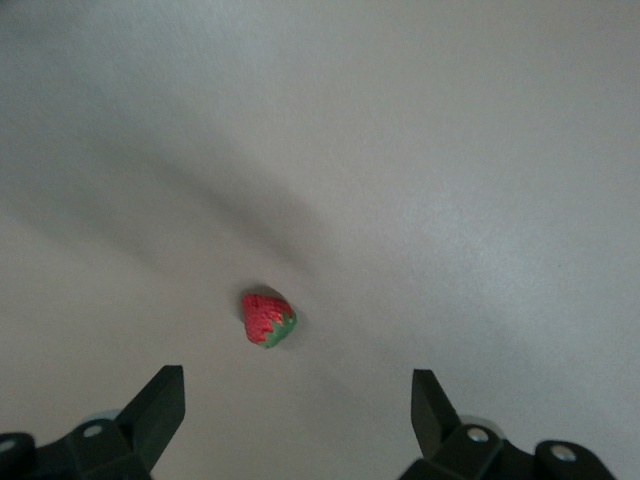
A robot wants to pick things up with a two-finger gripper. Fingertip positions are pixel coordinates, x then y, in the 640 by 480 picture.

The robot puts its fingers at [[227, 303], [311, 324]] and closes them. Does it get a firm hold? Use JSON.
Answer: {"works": true}

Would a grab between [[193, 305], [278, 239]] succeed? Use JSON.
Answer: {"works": false, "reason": "misses"}

